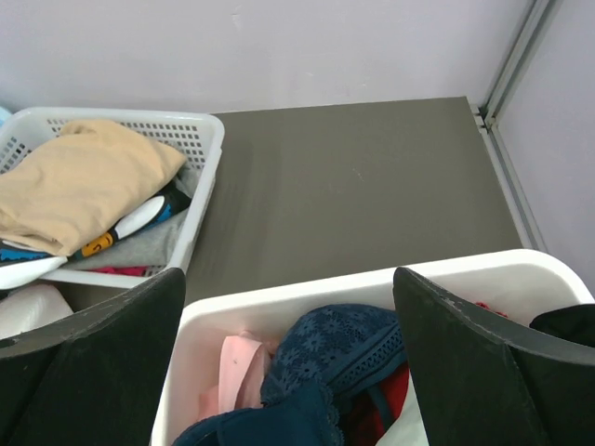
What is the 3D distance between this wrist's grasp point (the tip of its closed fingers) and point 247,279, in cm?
35.8

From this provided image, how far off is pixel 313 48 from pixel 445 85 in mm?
243

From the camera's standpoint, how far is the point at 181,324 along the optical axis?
0.30 metres

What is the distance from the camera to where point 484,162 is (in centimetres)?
57.1

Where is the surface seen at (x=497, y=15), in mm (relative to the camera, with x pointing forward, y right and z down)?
(527, 293, -309)

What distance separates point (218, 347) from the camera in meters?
0.34

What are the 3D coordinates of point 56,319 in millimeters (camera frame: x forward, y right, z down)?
(437, -292, 113)

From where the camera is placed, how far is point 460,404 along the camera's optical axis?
3.54 inches

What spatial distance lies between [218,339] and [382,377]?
15.5cm

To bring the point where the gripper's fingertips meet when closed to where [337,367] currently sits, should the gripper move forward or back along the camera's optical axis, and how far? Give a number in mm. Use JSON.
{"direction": "forward", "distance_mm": 87}

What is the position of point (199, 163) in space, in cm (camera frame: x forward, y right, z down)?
(56.8, -15.3, -9.8)

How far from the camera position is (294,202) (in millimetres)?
557

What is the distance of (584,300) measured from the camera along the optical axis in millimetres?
283

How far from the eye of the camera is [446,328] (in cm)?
9.8

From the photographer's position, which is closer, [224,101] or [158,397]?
[158,397]

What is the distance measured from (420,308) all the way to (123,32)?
61.0cm

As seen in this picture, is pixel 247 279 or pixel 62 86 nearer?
pixel 247 279

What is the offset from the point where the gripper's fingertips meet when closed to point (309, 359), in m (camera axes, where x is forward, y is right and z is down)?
(0.095, 0.012, 0.069)

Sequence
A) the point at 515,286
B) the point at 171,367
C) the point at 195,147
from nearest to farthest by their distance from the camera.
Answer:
the point at 171,367 → the point at 515,286 → the point at 195,147

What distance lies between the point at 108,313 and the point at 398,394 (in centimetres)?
20.8

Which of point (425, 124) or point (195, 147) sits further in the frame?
point (425, 124)

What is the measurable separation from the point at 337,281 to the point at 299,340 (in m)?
0.06

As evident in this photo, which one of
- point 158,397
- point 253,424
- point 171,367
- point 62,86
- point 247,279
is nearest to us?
point 158,397

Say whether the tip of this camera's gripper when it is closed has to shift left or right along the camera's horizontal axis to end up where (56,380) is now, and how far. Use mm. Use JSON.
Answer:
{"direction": "left", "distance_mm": 42}

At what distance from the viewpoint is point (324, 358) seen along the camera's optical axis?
0.24 metres

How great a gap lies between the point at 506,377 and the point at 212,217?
0.51 meters

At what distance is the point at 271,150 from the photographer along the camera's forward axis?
61.5 centimetres
